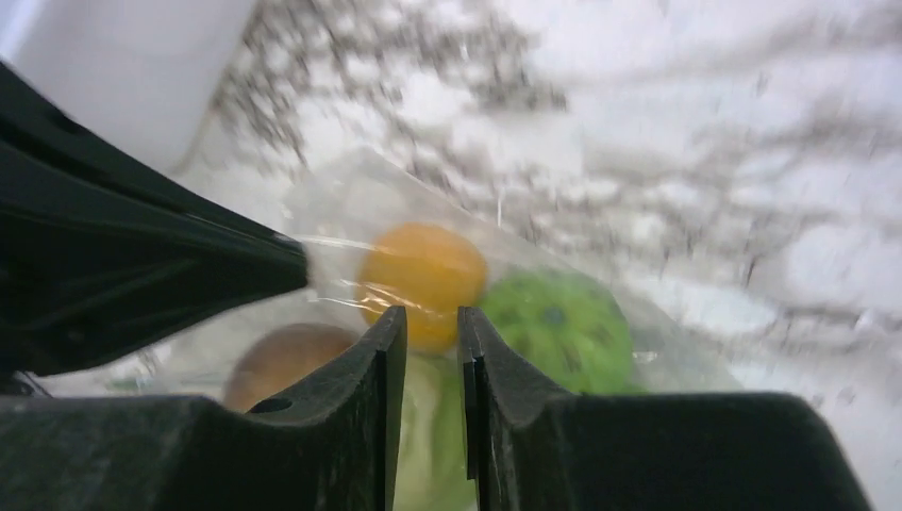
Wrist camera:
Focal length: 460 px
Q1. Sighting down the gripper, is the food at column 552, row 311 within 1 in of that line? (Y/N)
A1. N

